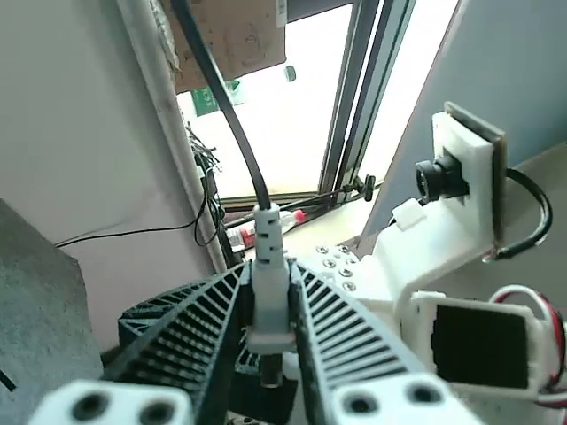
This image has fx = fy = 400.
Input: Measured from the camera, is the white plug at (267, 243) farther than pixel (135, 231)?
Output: no
